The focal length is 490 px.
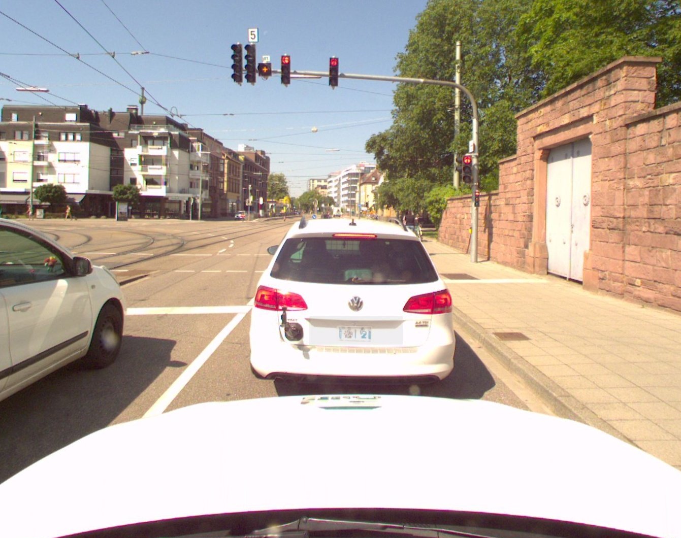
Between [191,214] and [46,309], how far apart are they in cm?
6901

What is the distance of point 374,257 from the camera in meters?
3.84

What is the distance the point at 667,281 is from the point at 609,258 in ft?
4.58

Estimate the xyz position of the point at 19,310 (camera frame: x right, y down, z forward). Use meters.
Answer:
(-2.27, 0.28, 3.50)

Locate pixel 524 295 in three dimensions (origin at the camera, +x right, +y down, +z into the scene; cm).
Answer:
(311, 41, 849)

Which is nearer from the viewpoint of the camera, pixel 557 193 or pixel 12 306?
pixel 12 306

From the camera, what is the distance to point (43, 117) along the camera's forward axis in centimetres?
6535

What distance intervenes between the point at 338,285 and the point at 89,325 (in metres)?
2.39

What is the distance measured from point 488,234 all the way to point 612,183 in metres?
7.25

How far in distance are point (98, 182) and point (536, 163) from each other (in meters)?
67.8

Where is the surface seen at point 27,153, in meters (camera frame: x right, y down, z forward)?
(-41.18, -15.05, 62.78)

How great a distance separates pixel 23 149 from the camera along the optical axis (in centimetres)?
6269

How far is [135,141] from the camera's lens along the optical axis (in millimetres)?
70822

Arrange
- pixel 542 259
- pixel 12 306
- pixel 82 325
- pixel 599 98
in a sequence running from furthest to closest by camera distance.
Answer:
pixel 542 259 > pixel 599 98 > pixel 82 325 > pixel 12 306

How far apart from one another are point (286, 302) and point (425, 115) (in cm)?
2191

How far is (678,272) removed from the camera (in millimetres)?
6737

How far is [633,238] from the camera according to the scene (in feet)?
25.4

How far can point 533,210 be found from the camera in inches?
461

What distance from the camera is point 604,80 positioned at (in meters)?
8.24

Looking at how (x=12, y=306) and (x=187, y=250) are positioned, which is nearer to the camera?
(x=12, y=306)

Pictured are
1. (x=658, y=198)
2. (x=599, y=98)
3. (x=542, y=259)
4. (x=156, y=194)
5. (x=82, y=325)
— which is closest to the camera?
(x=82, y=325)

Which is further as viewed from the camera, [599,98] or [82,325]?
[599,98]

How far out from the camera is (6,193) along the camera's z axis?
62128 mm
